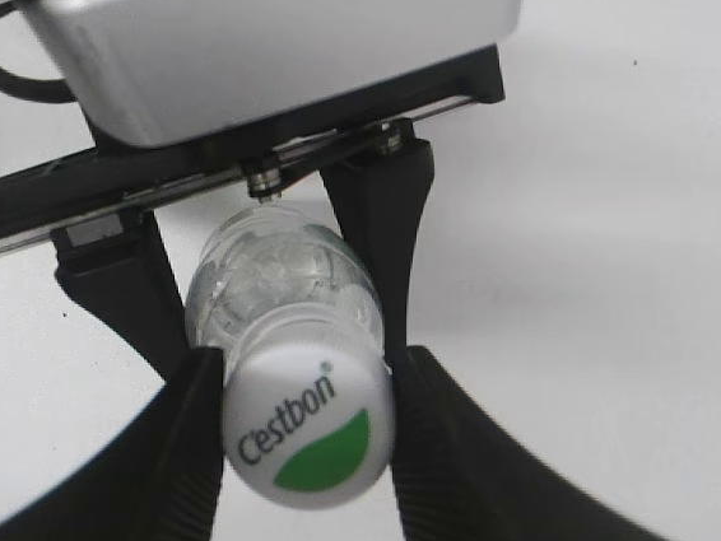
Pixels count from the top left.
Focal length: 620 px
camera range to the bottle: 106mm
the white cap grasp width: 29mm
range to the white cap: 105mm
